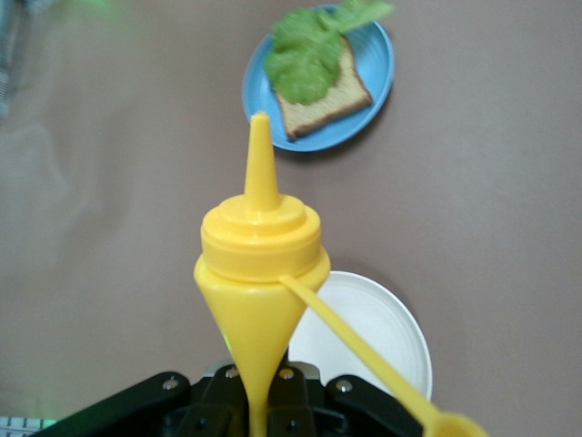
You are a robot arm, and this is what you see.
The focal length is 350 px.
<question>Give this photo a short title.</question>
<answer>Gripper view of a sandwich setup</answer>
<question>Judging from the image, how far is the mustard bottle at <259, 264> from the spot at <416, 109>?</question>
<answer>377 mm.</answer>
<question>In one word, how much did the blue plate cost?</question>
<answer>Unknown</answer>
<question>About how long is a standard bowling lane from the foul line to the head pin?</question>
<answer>It is about 60 feet, or roughly 18 metres, long.</answer>
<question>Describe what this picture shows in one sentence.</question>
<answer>A black gripper is by a yellow squeeze bottle above a grey-brown surface, with a white plate and a blue plate holding bread and green lettuce.</answer>
